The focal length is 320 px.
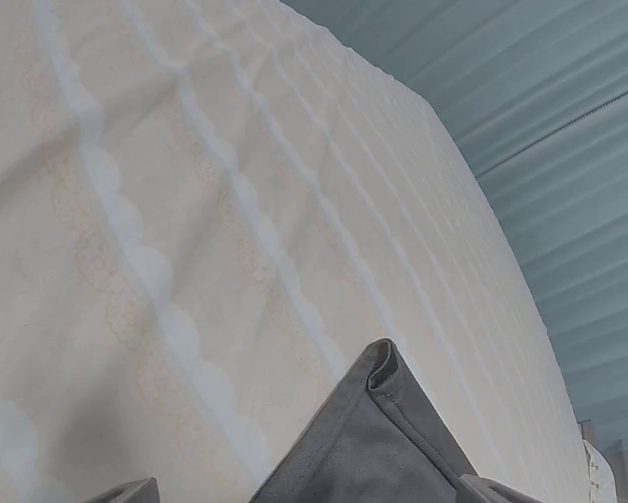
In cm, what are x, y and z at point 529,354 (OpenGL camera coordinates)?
(46.3, -19.9, -59.1)

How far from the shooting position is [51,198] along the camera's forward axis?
11.2cm

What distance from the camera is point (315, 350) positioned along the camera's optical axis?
0.172 metres

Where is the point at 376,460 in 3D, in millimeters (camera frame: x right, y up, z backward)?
(37, -117, -158)

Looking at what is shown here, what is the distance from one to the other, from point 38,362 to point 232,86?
0.757ft

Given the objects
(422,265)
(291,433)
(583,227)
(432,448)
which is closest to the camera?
(291,433)

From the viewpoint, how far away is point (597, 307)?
111.0cm

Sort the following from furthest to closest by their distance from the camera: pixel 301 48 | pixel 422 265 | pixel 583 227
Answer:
pixel 583 227 > pixel 301 48 > pixel 422 265

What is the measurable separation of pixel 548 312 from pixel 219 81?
153.6 cm

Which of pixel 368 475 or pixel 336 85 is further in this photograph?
pixel 336 85

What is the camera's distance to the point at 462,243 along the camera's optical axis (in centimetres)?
50.7

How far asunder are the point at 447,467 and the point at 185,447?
0.652 feet

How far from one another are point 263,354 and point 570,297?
5.023ft

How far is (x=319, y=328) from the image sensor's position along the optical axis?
0.182 m

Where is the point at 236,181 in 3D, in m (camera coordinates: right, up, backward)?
(-0.046, 0.043, -0.193)

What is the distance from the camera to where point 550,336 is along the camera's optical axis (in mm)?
1235

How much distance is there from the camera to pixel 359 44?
1511 mm

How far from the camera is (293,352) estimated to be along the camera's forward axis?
16.1 cm

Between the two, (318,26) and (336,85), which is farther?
(318,26)

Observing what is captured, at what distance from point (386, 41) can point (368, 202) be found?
1.505 metres

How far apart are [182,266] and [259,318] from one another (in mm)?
45

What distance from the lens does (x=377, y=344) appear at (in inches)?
8.15
